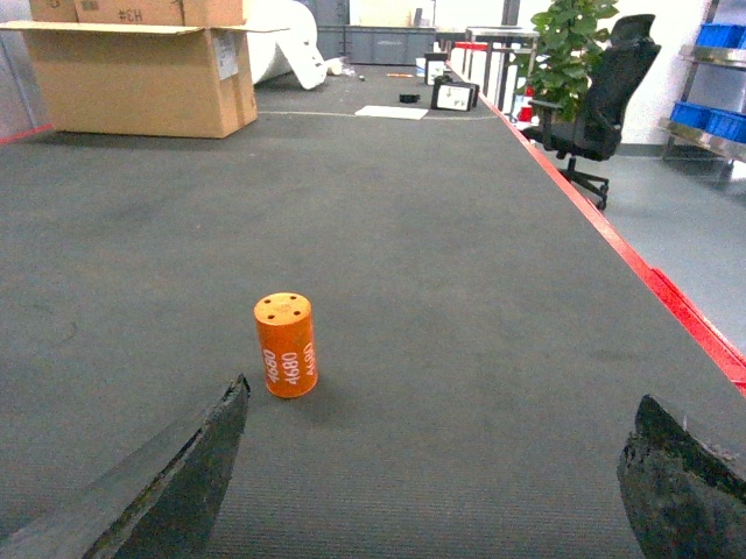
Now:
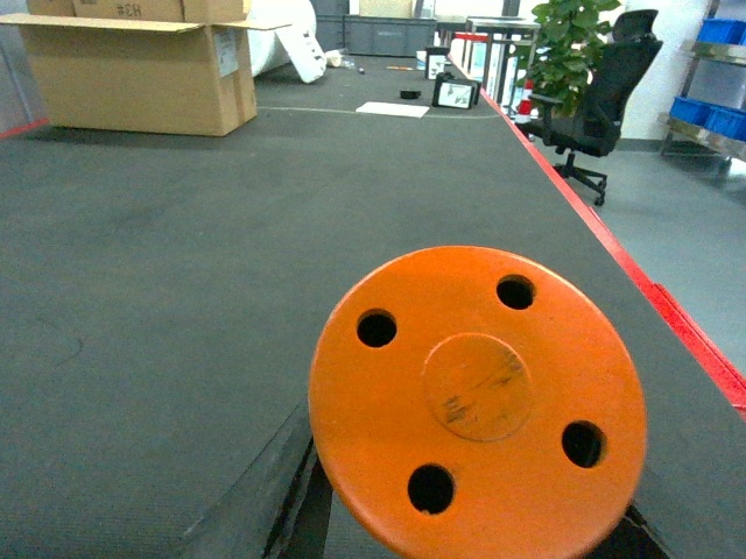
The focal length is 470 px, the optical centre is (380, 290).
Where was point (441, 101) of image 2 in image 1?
[439, 104]
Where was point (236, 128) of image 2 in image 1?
[235, 131]
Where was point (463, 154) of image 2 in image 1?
[461, 151]
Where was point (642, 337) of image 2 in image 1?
[639, 318]
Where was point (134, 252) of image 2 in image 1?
[131, 243]
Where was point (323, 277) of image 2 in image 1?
[318, 265]
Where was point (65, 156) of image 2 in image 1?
[67, 158]
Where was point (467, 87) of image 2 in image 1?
[466, 90]
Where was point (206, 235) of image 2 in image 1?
[204, 228]
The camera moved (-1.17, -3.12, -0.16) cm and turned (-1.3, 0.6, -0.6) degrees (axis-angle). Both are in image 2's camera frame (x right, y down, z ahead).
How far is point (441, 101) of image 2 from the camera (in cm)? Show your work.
Same point in image 1: (439, 104)
Lens distortion: small
Without the rotation = (439, 104) rotated by (1.3, -0.6, 0.6) degrees = (437, 92)
Disparity in y = 92 − 101 = -9 px, too small to triangulate
Depth by eye ≈ 157.1 cm
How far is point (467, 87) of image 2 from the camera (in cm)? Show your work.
Same point in image 1: (466, 90)
Lens distortion: small
Without the rotation = (466, 90) rotated by (1.3, -0.6, 0.6) degrees = (464, 79)
Disparity in y = 79 − 87 = -8 px, too small to triangulate
Depth by eye ≈ 151.0 cm
